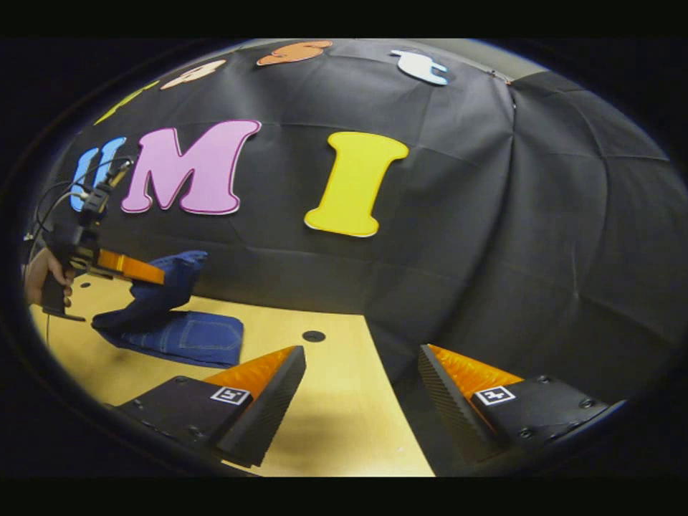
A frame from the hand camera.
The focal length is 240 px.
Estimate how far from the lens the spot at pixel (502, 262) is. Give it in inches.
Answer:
19.7 in or so.
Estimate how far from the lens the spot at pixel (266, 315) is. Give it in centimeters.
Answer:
That's 57.5 cm.
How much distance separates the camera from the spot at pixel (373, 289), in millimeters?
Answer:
606 mm, roughly.
